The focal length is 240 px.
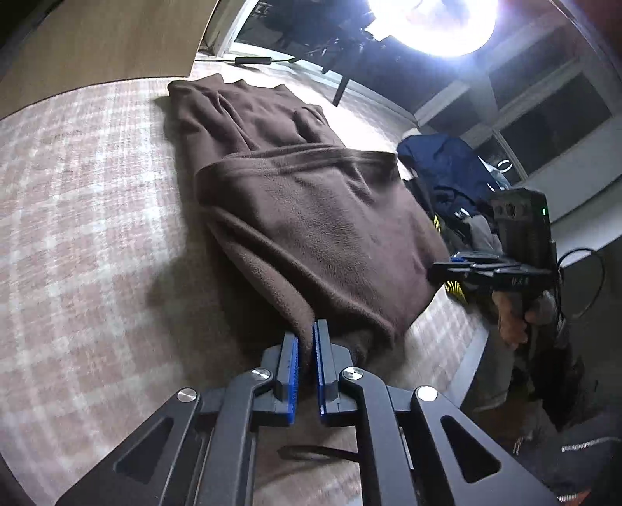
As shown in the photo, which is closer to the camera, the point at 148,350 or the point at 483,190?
the point at 148,350

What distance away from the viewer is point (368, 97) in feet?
2.108

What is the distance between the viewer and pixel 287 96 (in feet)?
1.091

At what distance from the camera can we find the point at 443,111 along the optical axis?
80.3cm

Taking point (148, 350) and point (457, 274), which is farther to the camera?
point (457, 274)

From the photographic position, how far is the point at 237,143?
208mm

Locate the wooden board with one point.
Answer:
(97,39)

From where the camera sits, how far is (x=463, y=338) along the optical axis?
36.0cm

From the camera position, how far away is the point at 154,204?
0.546 feet

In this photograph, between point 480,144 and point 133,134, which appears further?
point 480,144

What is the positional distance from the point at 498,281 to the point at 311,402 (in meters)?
0.220

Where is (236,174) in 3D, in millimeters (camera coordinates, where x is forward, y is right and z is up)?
(134, -44, 54)

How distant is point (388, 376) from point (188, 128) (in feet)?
1.119

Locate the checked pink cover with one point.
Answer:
[78,217]

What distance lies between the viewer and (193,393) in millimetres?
66

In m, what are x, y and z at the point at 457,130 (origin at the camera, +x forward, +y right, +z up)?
(1.093, 0.913, 0.815)

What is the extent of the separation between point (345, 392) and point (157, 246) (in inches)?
6.43

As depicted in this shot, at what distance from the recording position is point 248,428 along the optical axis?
0.055 meters
